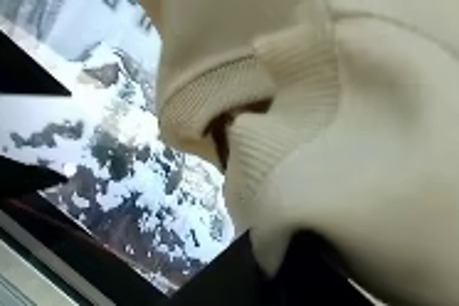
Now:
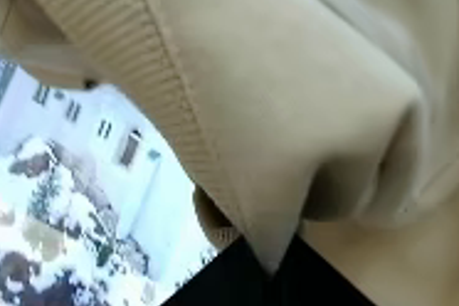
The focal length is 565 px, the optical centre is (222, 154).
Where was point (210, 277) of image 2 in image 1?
on the gripper
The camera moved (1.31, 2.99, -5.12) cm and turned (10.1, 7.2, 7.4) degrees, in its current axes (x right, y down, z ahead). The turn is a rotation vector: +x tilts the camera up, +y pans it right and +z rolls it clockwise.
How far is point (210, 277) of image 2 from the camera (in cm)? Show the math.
In image 1: it moves with the camera, so can't triangulate
Depth by eye ≈ 12.4 cm
